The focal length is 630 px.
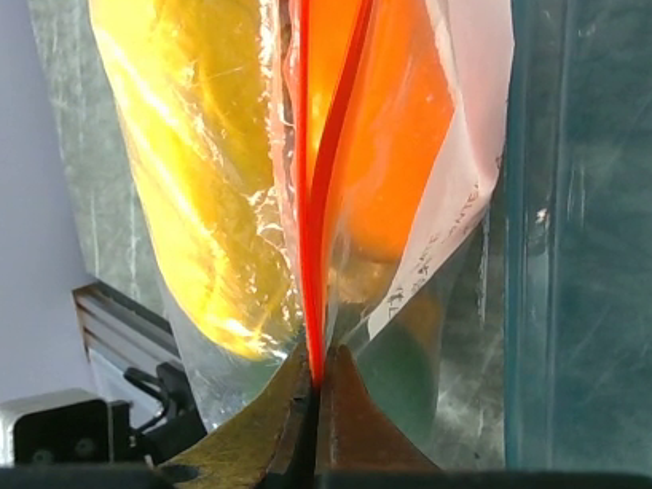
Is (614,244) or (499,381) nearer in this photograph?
(614,244)

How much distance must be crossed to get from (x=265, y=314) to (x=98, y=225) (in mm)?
496

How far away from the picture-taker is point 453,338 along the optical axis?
0.30 meters

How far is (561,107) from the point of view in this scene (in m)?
0.23

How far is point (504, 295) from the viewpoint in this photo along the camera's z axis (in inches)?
10.76

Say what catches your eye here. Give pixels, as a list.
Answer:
- orange round (383, 126)

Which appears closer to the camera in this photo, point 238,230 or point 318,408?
point 318,408

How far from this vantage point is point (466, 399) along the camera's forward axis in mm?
308

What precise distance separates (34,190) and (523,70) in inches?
22.02

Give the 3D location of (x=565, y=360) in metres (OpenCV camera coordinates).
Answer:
(0.101, 0.049, 0.258)

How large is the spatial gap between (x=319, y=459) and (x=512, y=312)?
20.9 centimetres

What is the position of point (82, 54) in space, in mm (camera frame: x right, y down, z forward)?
(-201, -156, 530)

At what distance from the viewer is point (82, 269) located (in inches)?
27.78

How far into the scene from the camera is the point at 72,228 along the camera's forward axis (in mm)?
689

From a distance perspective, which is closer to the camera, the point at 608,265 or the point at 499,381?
the point at 608,265

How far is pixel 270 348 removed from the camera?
16.1cm

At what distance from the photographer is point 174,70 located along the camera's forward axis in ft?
0.52

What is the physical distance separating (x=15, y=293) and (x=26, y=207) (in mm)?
92
